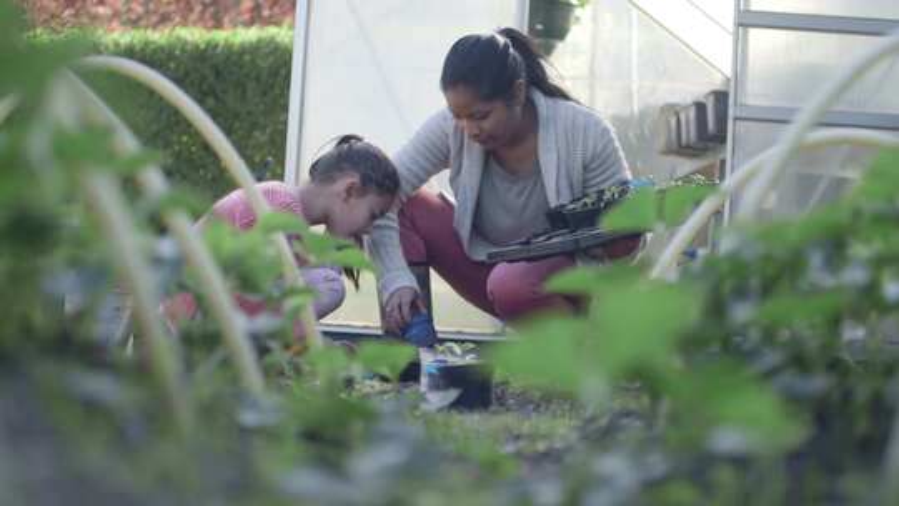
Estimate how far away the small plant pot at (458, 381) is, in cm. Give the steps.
Edge pixels: (425, 385), (492, 385)
Actual span: about 12.8 cm
Span in the image = 492 - 425 = 67 px
Focal length: about 3140 px
Depth = focal length * actual span / span in the image = 3140 * 12.8 / 67 = 599.9 cm
